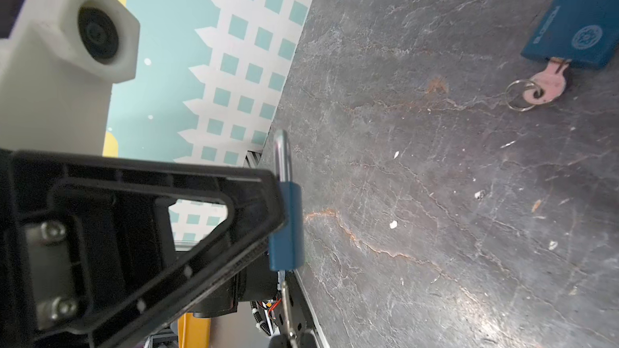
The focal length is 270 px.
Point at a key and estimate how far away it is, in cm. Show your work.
Pixel: (551, 80)
Opposite edges: (538, 72), (559, 95)
Span in the image = √((559 − 538)² + (95 − 72)²) = 31 px
Physical span ≈ 1.7 cm
Distance = focal length × physical span / span in the image = 270 × 1.7 / 31 = 14.8 cm
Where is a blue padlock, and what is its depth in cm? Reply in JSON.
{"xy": [596, 10], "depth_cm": 13.1}
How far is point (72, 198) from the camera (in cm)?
8.6
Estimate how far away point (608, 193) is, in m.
0.13
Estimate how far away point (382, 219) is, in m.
0.25
